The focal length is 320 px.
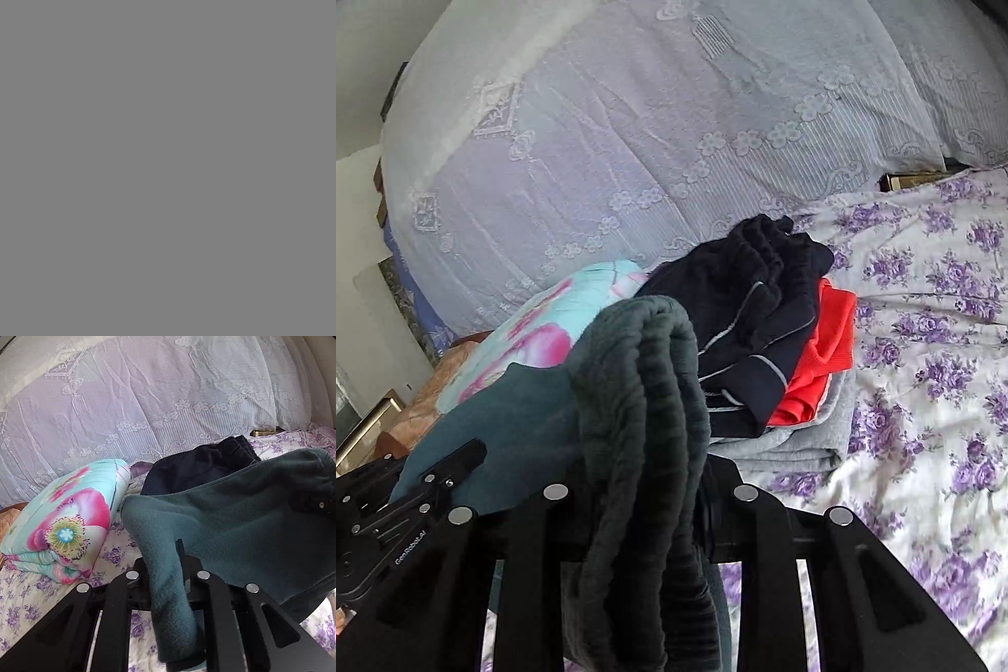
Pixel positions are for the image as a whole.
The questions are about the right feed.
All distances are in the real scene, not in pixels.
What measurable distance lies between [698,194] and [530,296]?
547 mm

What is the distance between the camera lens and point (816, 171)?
0.36 meters

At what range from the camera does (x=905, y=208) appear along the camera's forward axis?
0.974ft

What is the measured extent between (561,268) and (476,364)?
302 millimetres

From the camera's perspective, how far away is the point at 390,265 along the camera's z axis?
4.002 ft

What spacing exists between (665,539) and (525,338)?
1.591 ft

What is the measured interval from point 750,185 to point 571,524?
1.580 ft

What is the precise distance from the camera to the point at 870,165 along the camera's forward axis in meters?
0.32

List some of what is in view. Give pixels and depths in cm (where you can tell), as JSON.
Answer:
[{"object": "orange garment", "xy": [826, 352], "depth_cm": 21.9}, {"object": "purple-flowered bedsheet", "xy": [960, 336]}]

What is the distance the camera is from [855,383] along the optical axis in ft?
0.87

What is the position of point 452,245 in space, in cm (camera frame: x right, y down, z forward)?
(-66.1, -28.6, 77.4)

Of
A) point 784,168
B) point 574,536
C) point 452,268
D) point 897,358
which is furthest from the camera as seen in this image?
point 452,268

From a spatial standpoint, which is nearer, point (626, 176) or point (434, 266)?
point (626, 176)

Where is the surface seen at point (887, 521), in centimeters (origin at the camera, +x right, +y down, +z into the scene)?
(14.8, 12.0, 15.1)

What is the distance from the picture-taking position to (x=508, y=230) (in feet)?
2.27

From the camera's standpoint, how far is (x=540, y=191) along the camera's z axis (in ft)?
1.98

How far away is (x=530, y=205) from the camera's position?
632mm

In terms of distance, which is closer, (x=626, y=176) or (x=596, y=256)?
(x=626, y=176)
